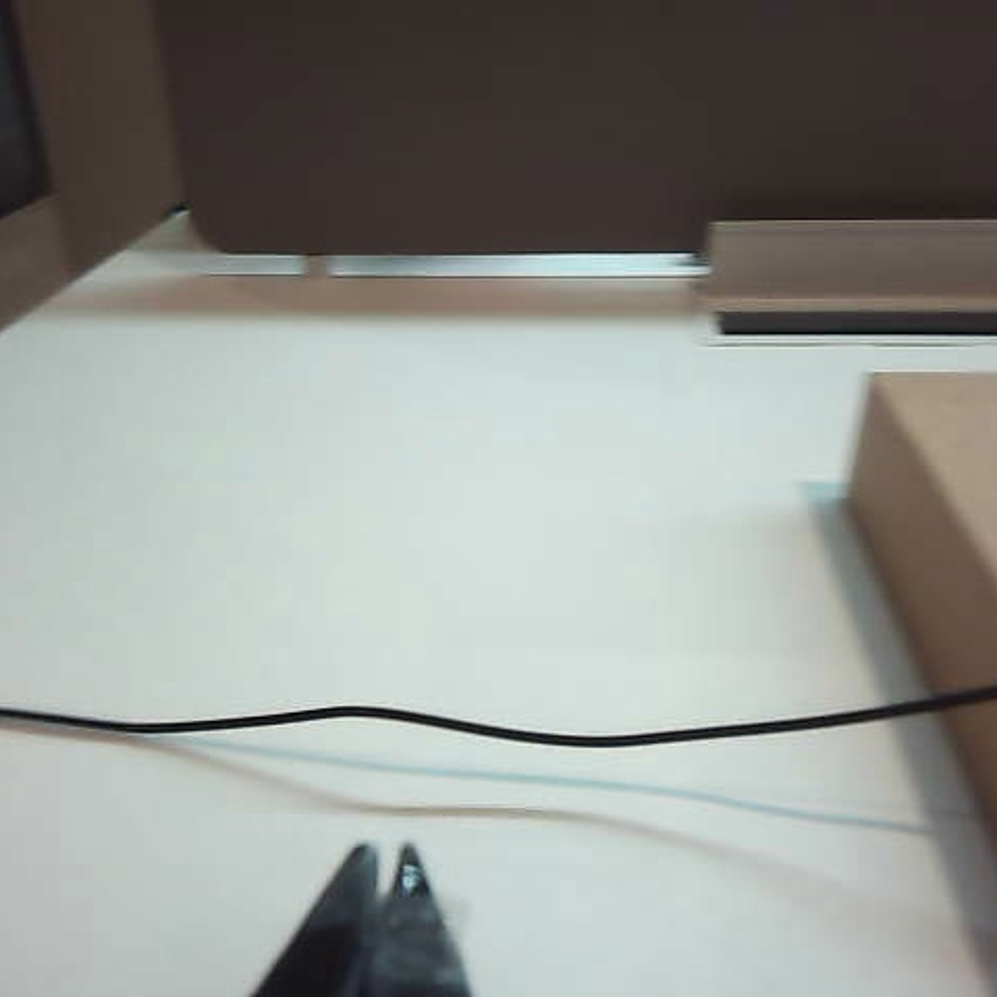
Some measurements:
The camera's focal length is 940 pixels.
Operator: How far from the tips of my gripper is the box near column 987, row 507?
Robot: 29.1 cm.
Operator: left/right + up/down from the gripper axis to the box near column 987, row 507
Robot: 17.9 cm right; 7.7 cm down.
